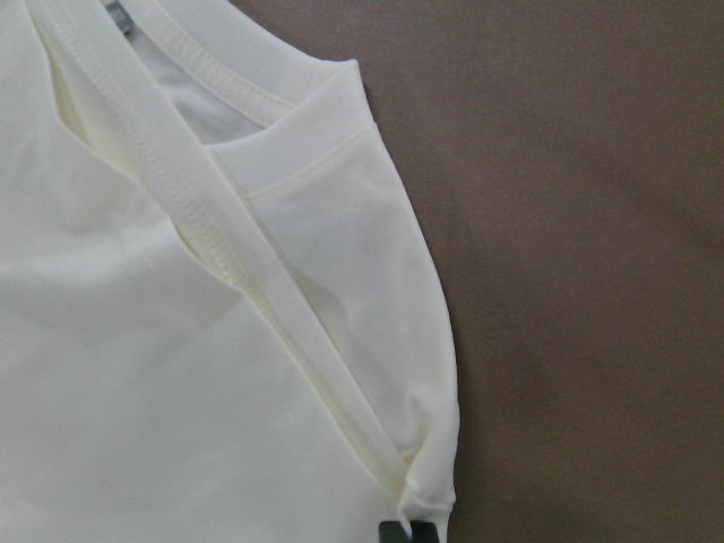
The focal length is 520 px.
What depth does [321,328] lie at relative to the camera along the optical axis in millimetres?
171

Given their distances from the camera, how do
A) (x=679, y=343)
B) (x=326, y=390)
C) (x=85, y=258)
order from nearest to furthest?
(x=679, y=343), (x=326, y=390), (x=85, y=258)

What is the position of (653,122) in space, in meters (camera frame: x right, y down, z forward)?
(0.084, -0.043, 0.152)

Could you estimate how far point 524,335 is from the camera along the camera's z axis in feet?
0.515

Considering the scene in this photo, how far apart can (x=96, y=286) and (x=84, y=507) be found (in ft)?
0.262

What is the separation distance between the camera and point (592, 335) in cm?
15.3

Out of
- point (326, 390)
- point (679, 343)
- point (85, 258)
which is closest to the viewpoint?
point (679, 343)

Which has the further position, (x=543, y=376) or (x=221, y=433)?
(x=221, y=433)

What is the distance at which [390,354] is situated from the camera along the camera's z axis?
0.165 meters

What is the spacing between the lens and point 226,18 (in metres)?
0.186

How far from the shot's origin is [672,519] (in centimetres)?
14.6

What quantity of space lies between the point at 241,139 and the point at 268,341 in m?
0.070

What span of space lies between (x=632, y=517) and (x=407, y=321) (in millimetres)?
84

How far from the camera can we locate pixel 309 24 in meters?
0.179

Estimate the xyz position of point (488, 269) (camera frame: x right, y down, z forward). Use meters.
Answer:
(0.038, 0.000, 0.160)

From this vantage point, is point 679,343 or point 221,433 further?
point 221,433

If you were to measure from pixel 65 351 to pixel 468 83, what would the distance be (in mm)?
172

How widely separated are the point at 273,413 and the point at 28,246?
0.118 metres

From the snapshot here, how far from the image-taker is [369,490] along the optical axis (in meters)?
0.161

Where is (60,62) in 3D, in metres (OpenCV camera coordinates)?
(-0.117, -0.080, 0.202)

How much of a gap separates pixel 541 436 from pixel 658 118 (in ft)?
0.325

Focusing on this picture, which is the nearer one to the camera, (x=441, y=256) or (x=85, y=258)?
(x=441, y=256)

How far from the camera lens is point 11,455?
19.8 centimetres
